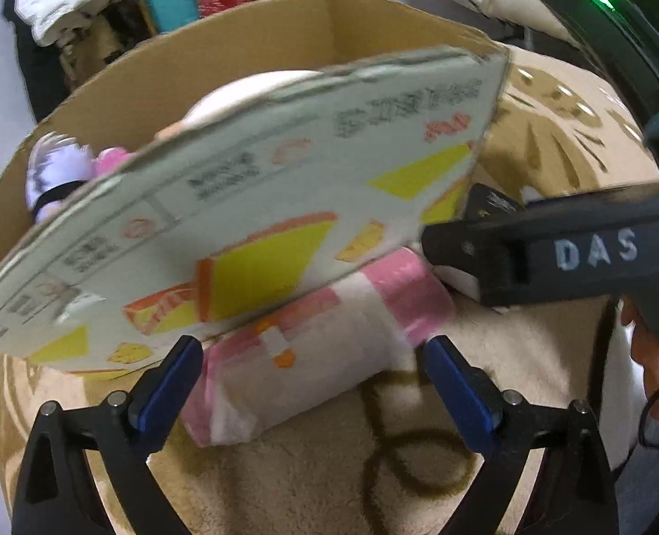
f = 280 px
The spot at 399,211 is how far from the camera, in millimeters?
118

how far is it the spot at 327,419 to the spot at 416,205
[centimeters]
10.7

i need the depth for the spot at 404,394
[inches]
4.8

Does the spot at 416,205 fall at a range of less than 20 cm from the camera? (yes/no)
yes

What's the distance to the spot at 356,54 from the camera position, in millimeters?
155

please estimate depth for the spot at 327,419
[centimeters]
12.1

